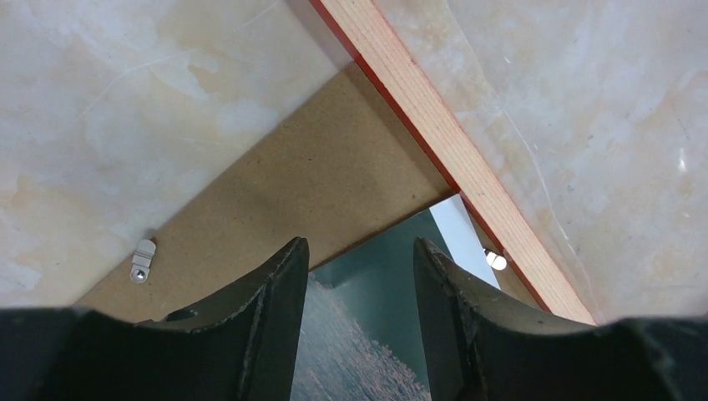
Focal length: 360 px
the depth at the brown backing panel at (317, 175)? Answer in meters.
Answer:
0.171 meters
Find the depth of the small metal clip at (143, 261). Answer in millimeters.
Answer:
166 millimeters
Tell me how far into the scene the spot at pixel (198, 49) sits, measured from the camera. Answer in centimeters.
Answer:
15.1 centimeters
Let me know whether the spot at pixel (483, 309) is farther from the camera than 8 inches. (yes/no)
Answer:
No
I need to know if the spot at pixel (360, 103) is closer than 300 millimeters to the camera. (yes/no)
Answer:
Yes
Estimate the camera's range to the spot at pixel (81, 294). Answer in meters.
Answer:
0.169 meters
